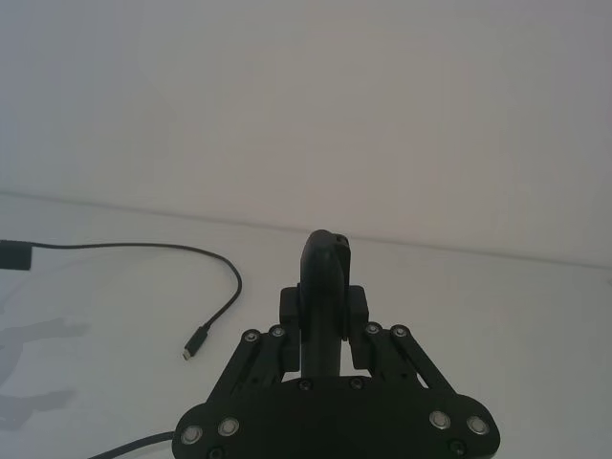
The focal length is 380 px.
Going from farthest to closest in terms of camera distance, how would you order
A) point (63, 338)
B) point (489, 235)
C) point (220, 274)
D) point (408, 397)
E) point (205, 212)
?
point (205, 212), point (489, 235), point (220, 274), point (63, 338), point (408, 397)

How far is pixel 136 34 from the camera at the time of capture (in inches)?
19.29

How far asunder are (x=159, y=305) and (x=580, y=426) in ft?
1.210

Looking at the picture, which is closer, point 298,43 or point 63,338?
point 63,338

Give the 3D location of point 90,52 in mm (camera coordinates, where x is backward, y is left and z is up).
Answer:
(-517, 296, 247)

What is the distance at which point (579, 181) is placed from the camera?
1.435ft

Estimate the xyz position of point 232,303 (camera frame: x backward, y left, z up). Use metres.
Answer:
(-0.379, 0.071, -0.074)

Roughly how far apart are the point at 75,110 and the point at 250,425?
0.621 meters

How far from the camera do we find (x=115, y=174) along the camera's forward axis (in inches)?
23.73

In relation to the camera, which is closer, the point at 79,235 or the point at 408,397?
the point at 408,397

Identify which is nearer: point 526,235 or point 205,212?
point 526,235

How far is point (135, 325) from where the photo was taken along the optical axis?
35.5 centimetres

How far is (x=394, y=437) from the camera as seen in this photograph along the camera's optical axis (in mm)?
93

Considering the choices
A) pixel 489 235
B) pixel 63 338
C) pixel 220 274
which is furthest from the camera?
pixel 489 235

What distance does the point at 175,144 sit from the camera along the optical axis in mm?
551

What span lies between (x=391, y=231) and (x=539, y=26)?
281 millimetres

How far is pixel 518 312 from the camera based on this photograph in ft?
1.202

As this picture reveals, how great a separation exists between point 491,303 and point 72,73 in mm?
625

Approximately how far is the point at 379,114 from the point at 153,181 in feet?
1.180

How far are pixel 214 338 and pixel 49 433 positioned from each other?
0.439 ft

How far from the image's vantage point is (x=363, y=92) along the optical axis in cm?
45.1

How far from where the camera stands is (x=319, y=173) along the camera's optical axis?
0.514 m

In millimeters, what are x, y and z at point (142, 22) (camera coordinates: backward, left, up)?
(-480, 208, 267)
